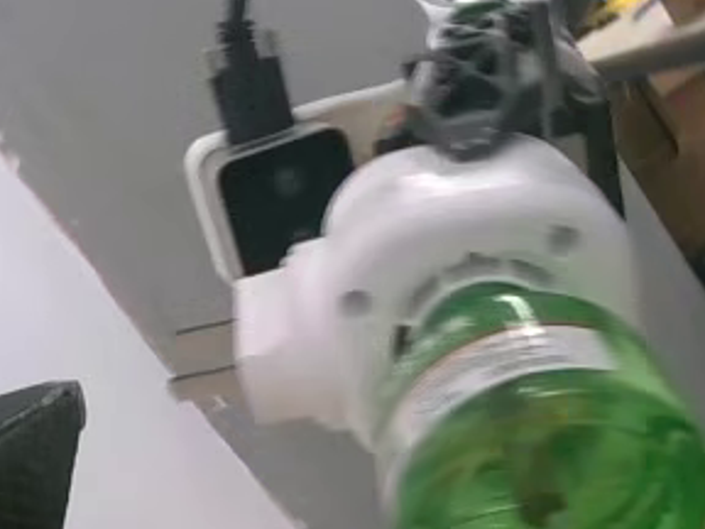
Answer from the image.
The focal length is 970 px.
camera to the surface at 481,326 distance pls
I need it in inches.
5.9 in

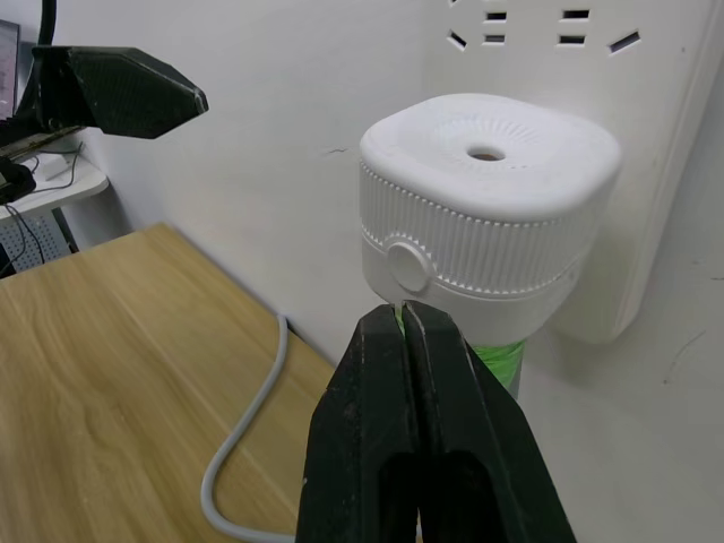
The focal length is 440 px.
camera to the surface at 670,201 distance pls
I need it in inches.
5.2 in

